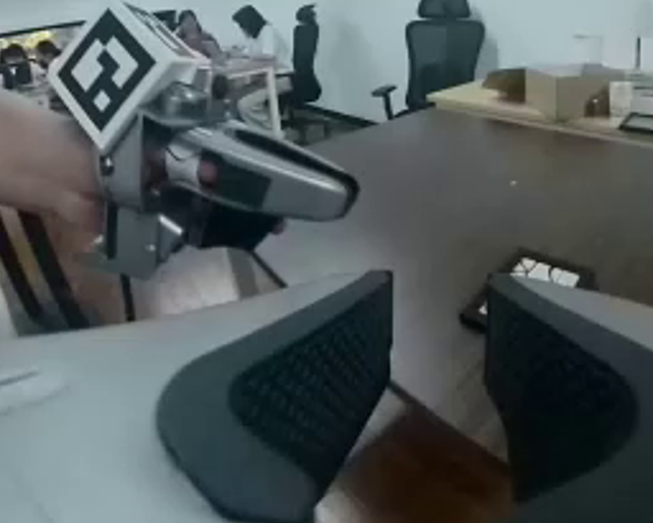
Q1. When you look at this photo, can you tell me which of the two, pixel x=202, y=149 or pixel x=320, y=34, is positioned farther away from the camera that took it? Use a full sentence.
A1. Of pixel x=202, y=149 and pixel x=320, y=34, the one farther from the camera is pixel x=320, y=34.

Q2. What distance is there between pixel x=164, y=67 and pixel x=133, y=133? Use a full sentence.
A2. Between pixel x=164, y=67 and pixel x=133, y=133, the distance is 4.0 cm.

Q3. Would you say pixel x=593, y=26 or pixel x=570, y=192 is farther from the camera? Use a full sentence.
A3. Comparing how far pixel x=593, y=26 and pixel x=570, y=192 are from the camera, the farther is pixel x=593, y=26.

Q4. does pixel x=636, y=82 sit closer to the lens than pixel x=164, y=67 does
A4. no

Q5. What's the distance between pixel x=202, y=149 and pixel x=593, y=26? Use a full sentence.
A5. The distance from pixel x=202, y=149 to pixel x=593, y=26 is 189.1 cm.

Q6. What depth would a depth sensor at the camera report for pixel x=133, y=133? Use a full sentence.
A6. From where the picture was taken, pixel x=133, y=133 is about 20.5 cm away.

